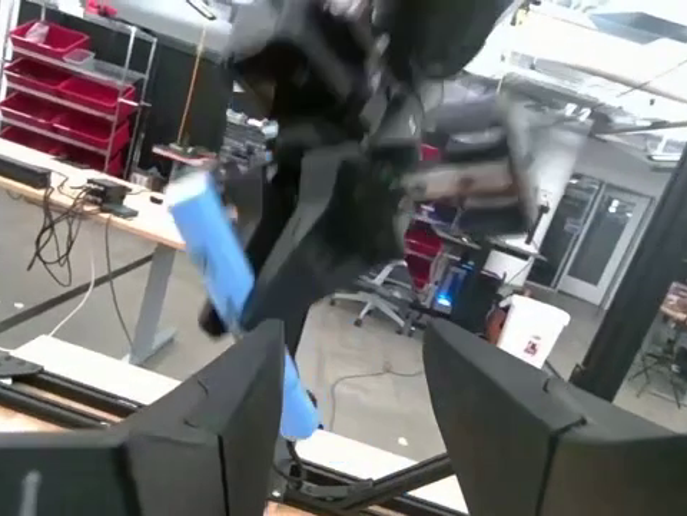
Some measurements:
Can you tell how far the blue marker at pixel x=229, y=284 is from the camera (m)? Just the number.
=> 0.17
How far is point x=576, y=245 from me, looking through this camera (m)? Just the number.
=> 5.05
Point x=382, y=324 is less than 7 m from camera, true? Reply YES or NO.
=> YES
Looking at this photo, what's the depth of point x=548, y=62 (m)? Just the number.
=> 4.84
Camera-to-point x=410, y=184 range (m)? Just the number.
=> 0.20
